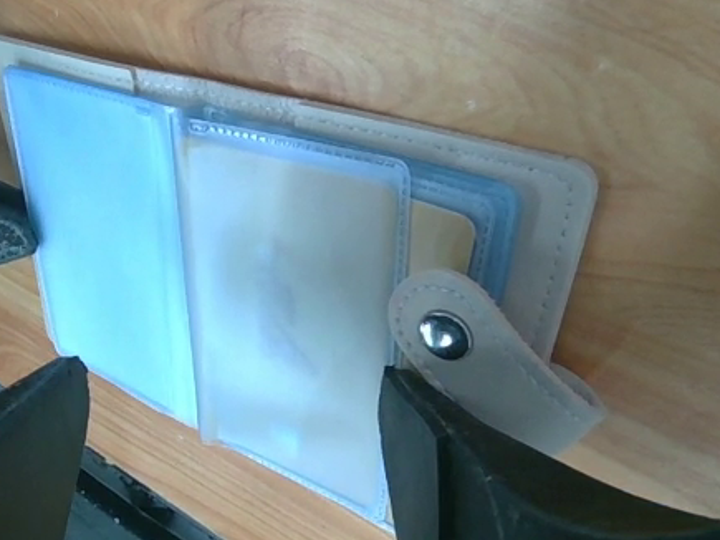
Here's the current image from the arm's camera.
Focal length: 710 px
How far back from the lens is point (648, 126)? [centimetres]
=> 11.8 cm.
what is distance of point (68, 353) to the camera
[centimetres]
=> 21.9 cm.
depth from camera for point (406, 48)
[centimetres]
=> 13.1 cm.
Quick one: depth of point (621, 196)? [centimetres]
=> 12.4 cm.
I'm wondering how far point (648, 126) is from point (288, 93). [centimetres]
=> 6.7 cm.
